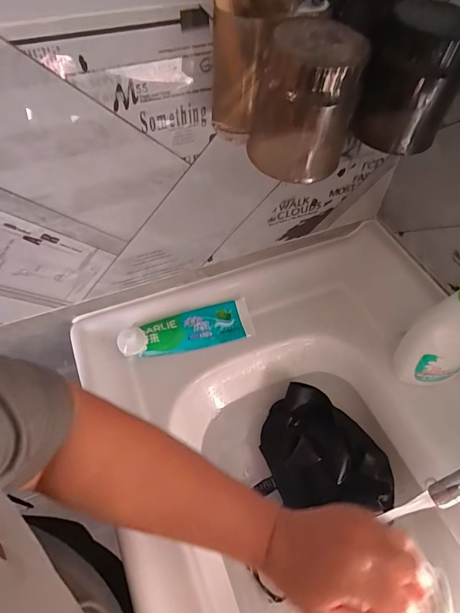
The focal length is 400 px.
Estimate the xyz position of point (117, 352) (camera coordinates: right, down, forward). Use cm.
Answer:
(-14.4, 5.9, 51.3)

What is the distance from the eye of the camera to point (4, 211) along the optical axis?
0.378 metres

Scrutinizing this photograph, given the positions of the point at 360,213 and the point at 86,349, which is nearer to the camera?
the point at 86,349

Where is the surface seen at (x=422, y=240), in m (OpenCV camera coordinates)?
(0.269, -0.092, 0.559)

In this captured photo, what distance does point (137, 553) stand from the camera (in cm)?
41.3

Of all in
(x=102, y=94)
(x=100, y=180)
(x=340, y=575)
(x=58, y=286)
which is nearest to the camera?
(x=340, y=575)

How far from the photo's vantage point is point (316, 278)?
23.79 inches

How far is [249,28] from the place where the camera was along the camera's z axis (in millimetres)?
304

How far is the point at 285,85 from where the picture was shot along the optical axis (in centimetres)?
28.4

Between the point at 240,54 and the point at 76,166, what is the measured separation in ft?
0.576

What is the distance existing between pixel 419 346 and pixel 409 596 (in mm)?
248

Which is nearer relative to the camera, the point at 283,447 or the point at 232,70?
the point at 232,70

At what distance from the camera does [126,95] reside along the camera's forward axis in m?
0.339

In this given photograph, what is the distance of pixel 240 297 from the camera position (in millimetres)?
568

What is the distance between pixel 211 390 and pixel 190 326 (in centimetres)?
8.9

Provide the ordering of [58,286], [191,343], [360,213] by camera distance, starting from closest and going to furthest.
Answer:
[58,286]
[191,343]
[360,213]

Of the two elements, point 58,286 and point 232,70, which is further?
point 58,286

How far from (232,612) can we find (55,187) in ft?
1.480

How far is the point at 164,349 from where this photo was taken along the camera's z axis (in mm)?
527

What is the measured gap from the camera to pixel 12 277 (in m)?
0.440

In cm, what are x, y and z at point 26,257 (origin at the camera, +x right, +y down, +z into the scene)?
(-21.7, -5.2, 42.7)

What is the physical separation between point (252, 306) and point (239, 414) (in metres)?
0.150

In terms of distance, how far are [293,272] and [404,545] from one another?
376 millimetres
